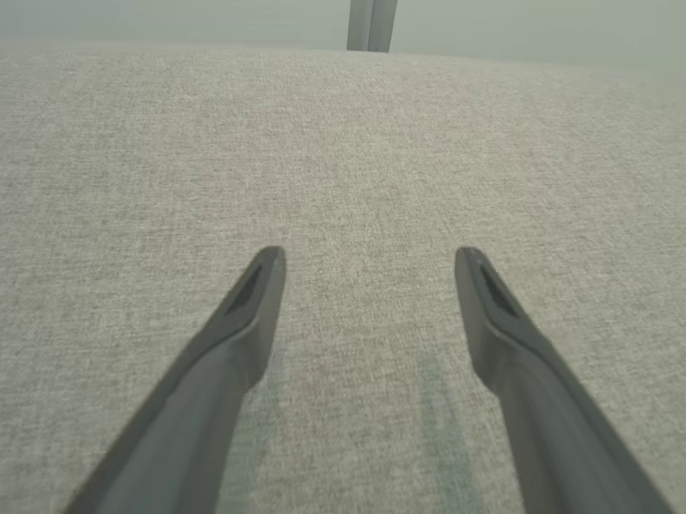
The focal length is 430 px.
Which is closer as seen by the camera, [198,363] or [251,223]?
[198,363]

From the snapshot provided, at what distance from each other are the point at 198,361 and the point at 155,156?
138 millimetres

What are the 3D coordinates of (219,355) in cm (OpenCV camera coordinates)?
(-2.1, 1.7, 7.5)

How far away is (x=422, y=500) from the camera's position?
105mm

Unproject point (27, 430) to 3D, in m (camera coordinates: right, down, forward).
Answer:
(-0.079, 0.043, 0.107)

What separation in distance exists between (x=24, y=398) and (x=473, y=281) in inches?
4.61

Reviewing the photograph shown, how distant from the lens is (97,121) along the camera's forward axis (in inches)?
7.87

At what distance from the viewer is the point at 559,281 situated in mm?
155

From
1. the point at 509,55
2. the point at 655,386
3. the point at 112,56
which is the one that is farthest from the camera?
the point at 509,55

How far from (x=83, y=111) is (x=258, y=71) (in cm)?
10.4

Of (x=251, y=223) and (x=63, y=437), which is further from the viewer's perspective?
(x=251, y=223)

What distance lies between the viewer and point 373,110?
23.4cm

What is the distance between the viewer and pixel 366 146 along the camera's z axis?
0.669ft

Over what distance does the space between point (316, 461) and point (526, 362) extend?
6.2cm

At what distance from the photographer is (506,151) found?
0.701ft

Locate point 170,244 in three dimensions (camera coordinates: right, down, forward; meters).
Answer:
(-0.060, -0.004, 0.150)

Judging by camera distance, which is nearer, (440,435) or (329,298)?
(440,435)

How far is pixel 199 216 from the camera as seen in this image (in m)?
0.161

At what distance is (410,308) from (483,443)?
0.045 metres

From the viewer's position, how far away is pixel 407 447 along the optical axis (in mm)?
113

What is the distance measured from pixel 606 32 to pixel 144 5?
70.3cm

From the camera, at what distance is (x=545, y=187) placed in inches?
7.70

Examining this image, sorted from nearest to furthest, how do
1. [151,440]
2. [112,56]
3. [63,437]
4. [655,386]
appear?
[151,440] → [63,437] → [655,386] → [112,56]
